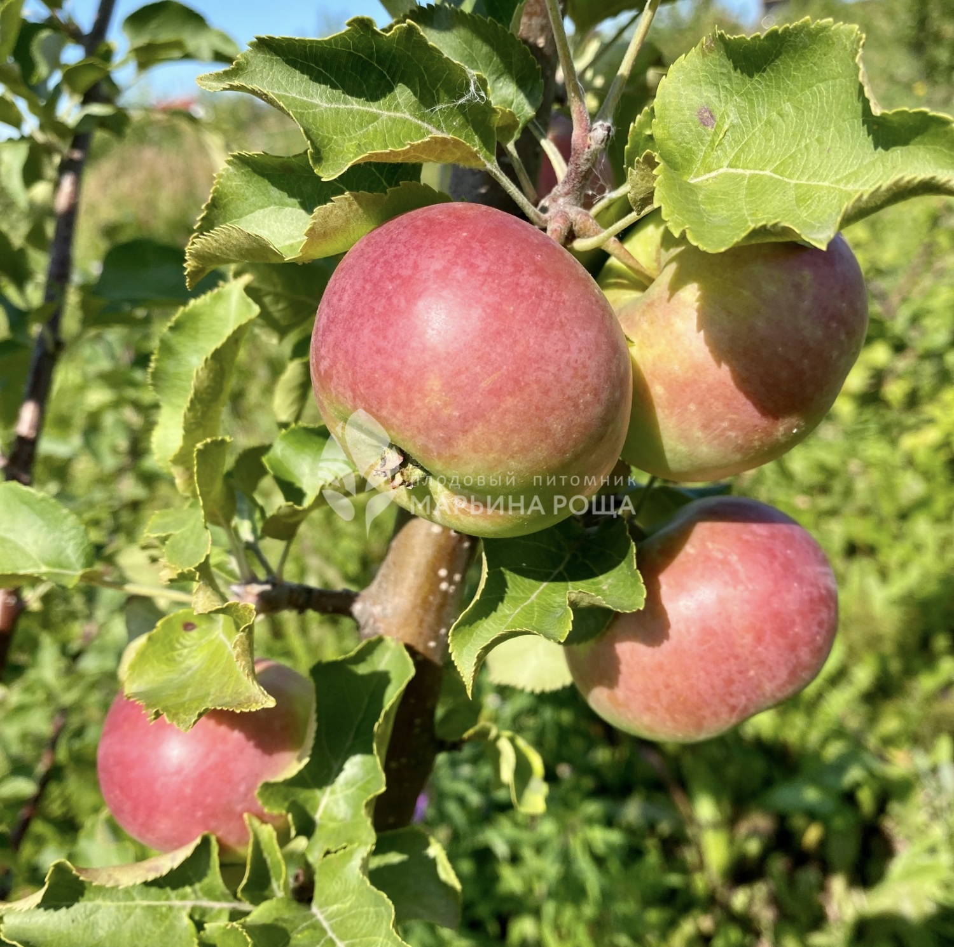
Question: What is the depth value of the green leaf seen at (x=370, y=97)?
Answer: 11.3 inches

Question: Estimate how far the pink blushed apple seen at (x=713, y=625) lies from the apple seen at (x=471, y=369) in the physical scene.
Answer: 5.1 inches

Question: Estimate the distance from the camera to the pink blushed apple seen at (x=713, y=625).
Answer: 13.9 inches

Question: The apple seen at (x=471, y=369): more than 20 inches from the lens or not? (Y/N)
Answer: N

